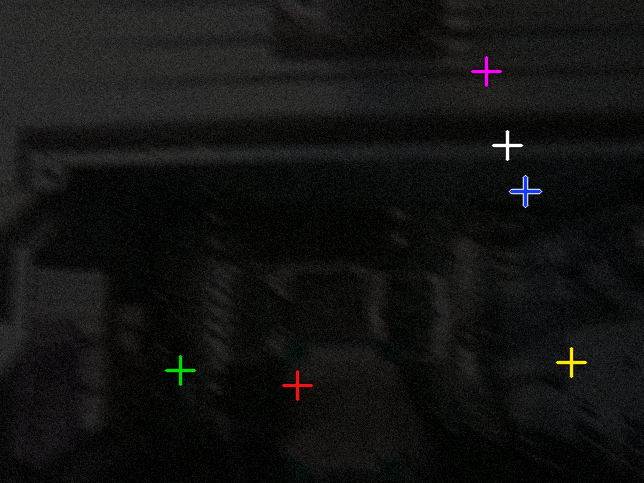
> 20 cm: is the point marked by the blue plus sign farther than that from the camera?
Yes
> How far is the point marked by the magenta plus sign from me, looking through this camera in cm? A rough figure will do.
19 cm
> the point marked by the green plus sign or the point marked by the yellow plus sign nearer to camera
The point marked by the yellow plus sign
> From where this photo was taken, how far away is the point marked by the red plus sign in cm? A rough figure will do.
16 cm
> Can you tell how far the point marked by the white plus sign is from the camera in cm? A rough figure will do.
19 cm
